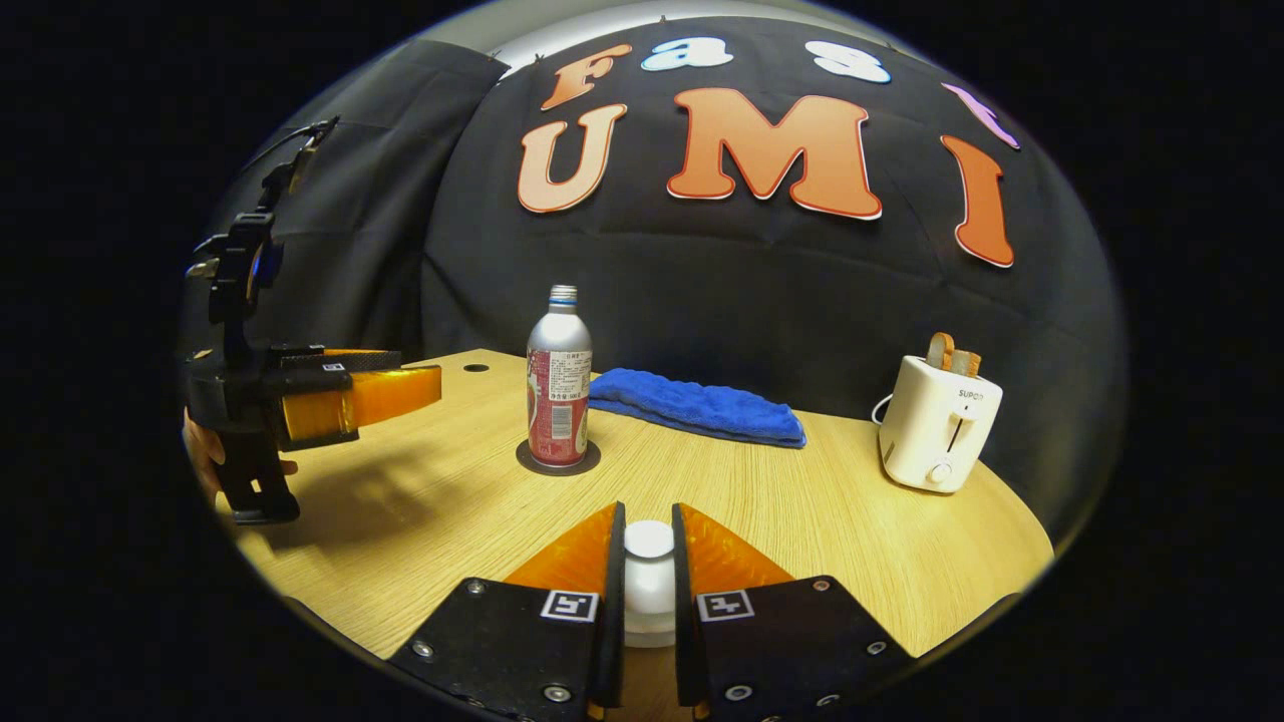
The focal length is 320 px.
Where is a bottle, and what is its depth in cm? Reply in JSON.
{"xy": [559, 347], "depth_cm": 27.4}
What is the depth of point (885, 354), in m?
0.42
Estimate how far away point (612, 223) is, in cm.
55.0
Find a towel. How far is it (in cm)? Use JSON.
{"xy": [719, 412], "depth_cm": 45.2}
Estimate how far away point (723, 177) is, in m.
0.44
